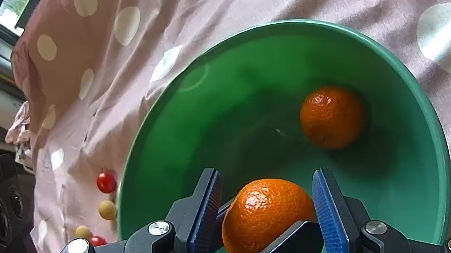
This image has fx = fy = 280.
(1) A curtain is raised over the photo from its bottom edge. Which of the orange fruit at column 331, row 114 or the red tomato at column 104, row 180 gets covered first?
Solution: the red tomato
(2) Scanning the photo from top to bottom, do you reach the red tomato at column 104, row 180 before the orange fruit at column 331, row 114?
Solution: no
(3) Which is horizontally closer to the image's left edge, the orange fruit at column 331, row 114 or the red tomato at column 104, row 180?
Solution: the red tomato
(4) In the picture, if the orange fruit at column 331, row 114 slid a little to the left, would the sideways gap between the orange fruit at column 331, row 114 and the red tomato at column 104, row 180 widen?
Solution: no
